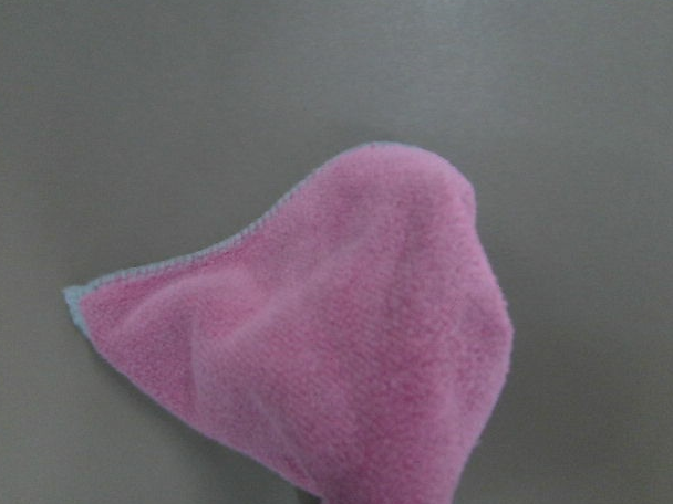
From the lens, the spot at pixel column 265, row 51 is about 21.4 cm away.
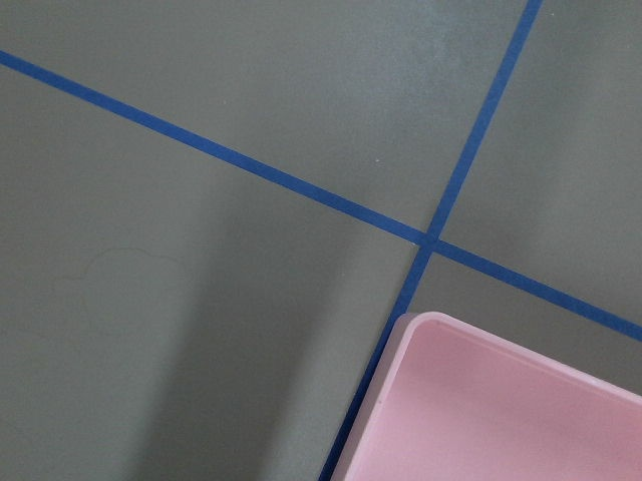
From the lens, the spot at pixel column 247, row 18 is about 36.0 cm away.
